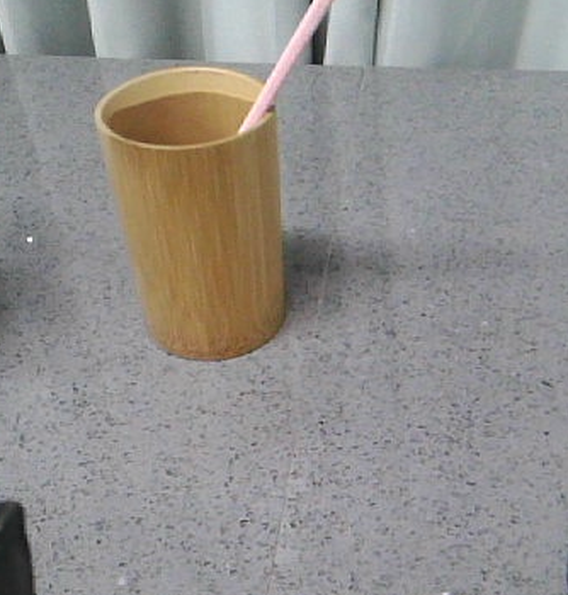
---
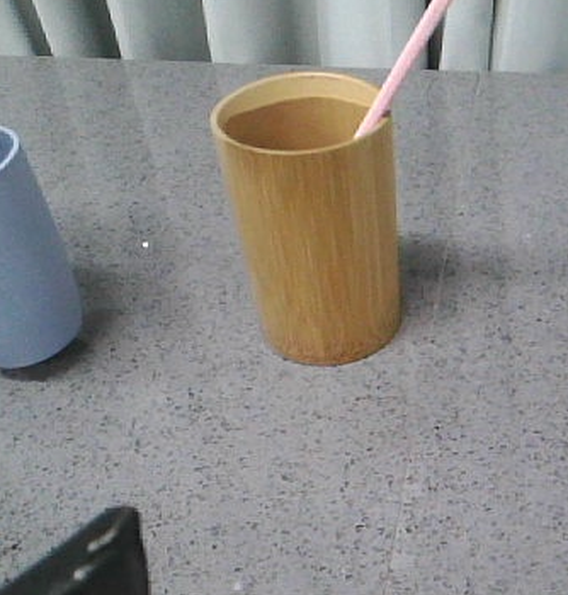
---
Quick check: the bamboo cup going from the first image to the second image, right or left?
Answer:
Right
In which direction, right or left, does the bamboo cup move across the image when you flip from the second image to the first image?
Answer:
Left
